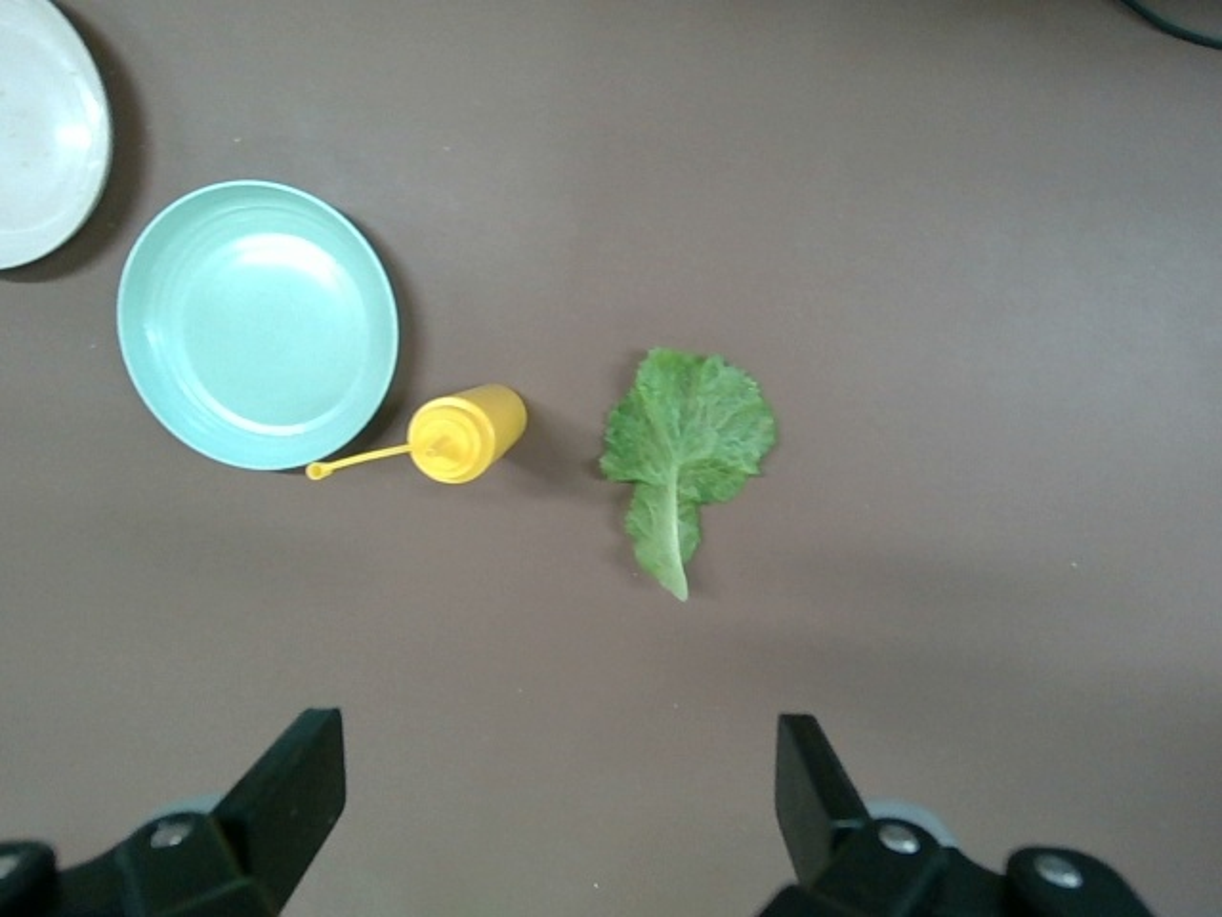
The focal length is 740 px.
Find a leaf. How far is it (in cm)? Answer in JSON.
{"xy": [694, 425], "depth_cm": 51.7}
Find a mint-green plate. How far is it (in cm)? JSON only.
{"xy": [256, 300], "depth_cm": 52.7}
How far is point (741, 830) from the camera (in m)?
0.584
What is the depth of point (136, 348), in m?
0.520
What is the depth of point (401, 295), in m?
0.529
